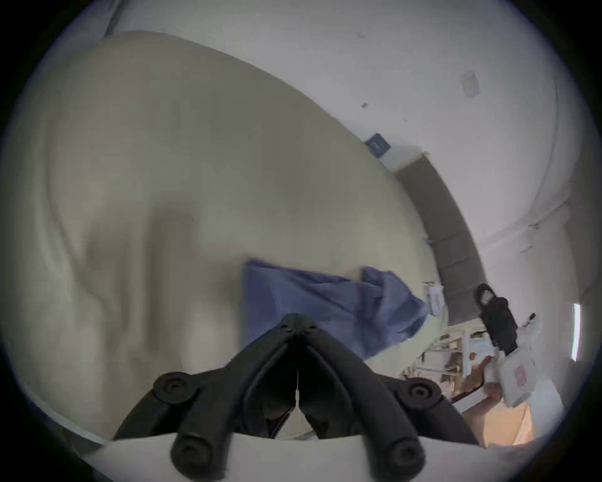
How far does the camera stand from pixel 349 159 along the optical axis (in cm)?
57.3

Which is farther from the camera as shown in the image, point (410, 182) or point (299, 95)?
point (410, 182)

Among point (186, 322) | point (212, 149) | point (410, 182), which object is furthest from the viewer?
point (410, 182)

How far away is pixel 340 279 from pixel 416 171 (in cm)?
122.5

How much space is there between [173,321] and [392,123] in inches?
52.91

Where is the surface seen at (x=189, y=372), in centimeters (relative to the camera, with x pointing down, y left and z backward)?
(11.0, 9.4, -10.3)

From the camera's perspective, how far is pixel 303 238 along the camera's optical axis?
0.256 metres

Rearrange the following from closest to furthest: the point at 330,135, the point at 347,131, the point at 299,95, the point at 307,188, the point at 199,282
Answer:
the point at 199,282 → the point at 307,188 → the point at 330,135 → the point at 299,95 → the point at 347,131

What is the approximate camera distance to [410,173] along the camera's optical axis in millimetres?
1079

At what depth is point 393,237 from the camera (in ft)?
1.715

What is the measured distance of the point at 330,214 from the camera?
1.074ft

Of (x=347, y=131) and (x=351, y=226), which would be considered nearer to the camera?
(x=351, y=226)

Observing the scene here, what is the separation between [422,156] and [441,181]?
27.4 cm

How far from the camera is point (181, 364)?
0.102 m

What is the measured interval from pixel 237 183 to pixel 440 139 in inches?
60.17

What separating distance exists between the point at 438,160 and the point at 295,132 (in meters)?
1.451

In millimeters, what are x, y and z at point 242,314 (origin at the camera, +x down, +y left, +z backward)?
(71, 58, -159)

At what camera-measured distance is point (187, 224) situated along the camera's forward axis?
158mm

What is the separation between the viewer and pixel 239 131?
0.262 meters

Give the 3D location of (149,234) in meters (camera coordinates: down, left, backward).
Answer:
(-0.007, 0.143, -0.127)

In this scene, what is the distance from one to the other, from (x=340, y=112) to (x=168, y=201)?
3.503 feet

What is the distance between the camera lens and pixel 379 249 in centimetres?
41.6

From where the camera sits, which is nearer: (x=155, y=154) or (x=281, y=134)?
(x=155, y=154)
